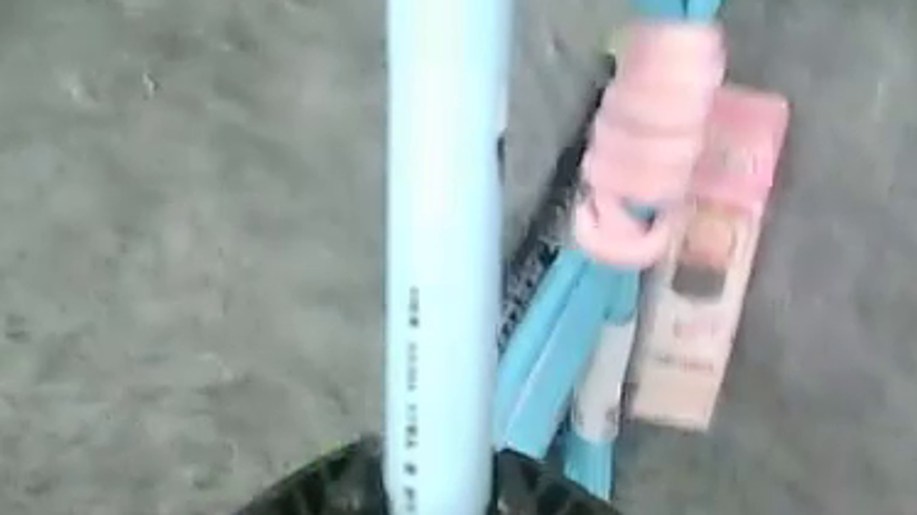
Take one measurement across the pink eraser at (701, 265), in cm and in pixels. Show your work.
True size ≈ 6.1 cm
Endpoints: (662, 422), (746, 89)
Apparent size = sqrt((746 - 662)^2 + (422 - 89)^2) = 343 px
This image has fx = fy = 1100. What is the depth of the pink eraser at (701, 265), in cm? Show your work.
Depth = focal length * true size / apparent size = 1100 * 6.1 / 343 = 19.6 cm
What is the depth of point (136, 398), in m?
0.201
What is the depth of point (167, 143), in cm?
19.4
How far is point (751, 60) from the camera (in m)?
0.206
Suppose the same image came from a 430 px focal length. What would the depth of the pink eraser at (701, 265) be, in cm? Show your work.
Depth = focal length * true size / apparent size = 430 * 6.1 / 343 = 7.6 cm
